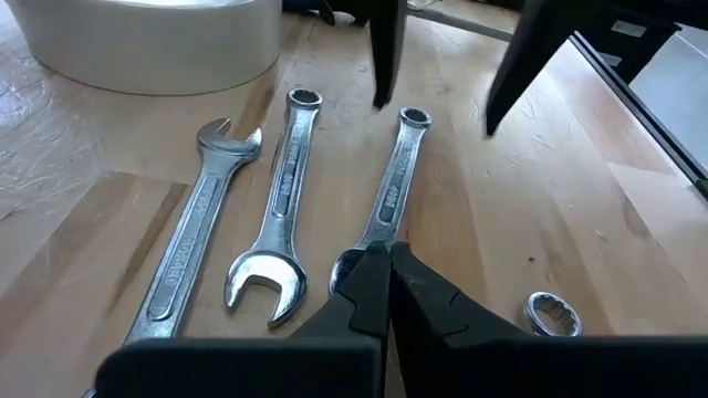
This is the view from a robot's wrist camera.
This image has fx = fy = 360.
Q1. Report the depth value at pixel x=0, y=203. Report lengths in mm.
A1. Approx. 109 mm

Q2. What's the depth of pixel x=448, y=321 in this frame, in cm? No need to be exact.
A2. Approx. 6 cm

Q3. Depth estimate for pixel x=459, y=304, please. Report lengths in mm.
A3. Approx. 69 mm

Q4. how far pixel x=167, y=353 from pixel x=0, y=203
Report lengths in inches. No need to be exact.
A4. Approx. 5 in

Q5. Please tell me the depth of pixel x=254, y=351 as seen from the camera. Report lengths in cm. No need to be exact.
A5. Approx. 3 cm

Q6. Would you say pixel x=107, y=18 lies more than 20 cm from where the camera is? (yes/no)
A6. No

